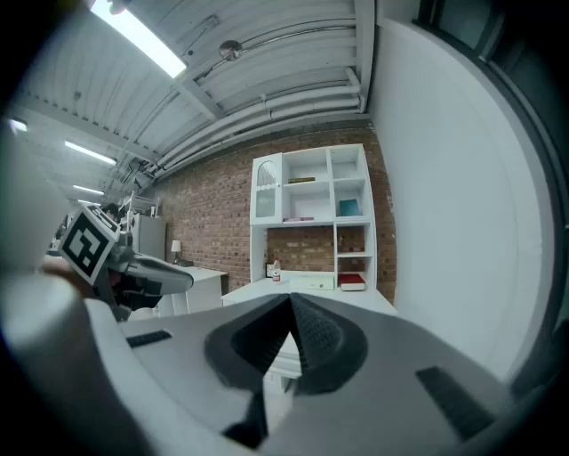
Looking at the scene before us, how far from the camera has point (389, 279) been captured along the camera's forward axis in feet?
3.463

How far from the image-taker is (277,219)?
1069mm

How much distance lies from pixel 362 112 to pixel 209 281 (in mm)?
2690

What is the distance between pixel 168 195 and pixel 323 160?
3058 mm

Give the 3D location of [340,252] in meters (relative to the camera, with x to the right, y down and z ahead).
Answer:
(0.489, 0.238, 1.217)

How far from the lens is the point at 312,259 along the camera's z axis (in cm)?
127.9

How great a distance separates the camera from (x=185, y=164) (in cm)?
210.8

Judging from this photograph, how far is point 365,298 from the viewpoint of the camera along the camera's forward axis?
27.42 inches

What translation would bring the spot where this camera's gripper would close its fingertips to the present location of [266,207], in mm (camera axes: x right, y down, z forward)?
(-188, -217, 1014)

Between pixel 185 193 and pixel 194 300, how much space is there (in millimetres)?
1870

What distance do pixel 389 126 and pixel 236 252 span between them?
207.1 cm

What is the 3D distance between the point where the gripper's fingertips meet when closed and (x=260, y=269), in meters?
1.215

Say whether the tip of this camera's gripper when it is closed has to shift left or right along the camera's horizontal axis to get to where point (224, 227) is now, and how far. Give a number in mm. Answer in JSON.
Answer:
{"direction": "left", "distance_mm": 825}

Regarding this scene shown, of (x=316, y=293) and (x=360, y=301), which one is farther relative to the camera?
(x=316, y=293)

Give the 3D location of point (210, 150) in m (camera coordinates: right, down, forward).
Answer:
(-1.283, -1.255, 1.826)

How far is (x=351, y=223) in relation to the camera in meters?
0.969

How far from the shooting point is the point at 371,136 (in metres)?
1.224

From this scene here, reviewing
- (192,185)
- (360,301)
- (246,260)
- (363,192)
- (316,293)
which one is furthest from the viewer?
(192,185)

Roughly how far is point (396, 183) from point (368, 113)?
3.466 ft

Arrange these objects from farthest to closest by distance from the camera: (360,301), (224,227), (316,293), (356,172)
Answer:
(224,227)
(356,172)
(316,293)
(360,301)

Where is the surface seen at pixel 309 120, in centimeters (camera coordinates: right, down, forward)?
(25.4, -131.9, 140.0)

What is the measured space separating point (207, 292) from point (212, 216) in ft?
3.269

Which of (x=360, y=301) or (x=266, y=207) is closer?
(x=360, y=301)

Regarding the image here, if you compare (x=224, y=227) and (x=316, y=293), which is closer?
(x=316, y=293)

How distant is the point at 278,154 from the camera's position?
1.133 m

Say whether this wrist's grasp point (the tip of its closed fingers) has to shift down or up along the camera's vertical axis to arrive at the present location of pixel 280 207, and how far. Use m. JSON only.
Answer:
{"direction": "up", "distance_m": 0.209}

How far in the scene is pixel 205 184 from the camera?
6.054ft
